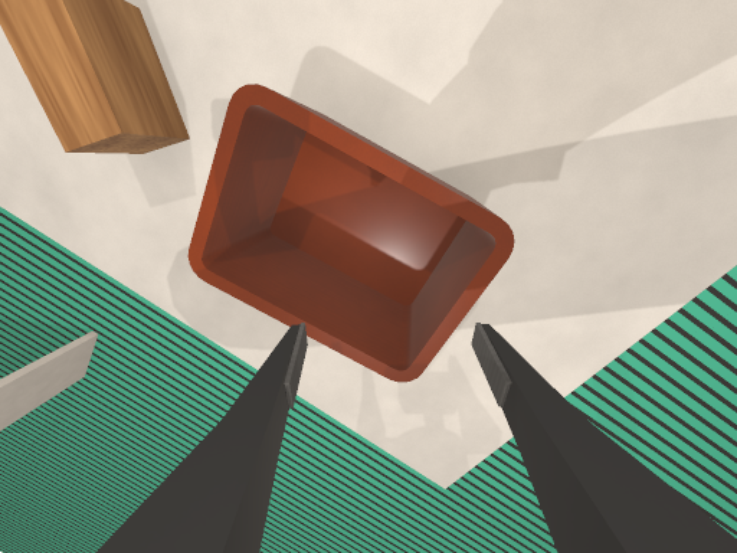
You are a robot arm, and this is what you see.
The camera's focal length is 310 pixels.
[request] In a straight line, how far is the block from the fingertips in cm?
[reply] 20.3 centimeters
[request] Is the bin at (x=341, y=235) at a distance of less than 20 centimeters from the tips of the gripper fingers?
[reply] Yes
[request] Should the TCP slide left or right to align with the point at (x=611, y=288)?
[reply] Right
